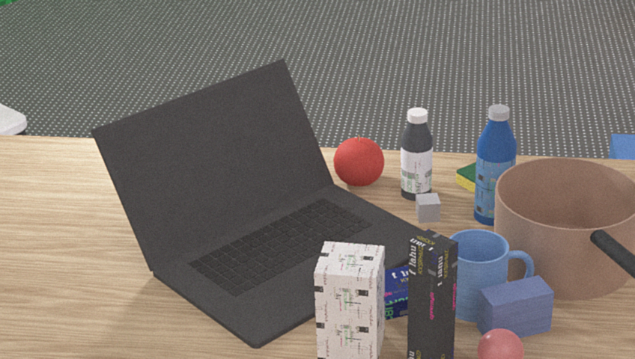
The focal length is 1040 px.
depth of the mug at (481, 271) - 1.3 meters
measured depth of the block at (427, 208) - 1.6 meters
closer to camera (the spot at (224, 122) vs the box at (350, 301)) - The box at (350, 301)
estimated depth of the spot at (402, 187) - 1.7 meters
nearest pick (the spot at (575, 187), the spot at (483, 307)) - The spot at (483, 307)
the spot at (568, 285) camera depth - 1.4 meters
the spot at (124, 118) observed depth - 1.5 meters
distance between the block at (427, 208) and the mug at (481, 271) - 0.3 meters
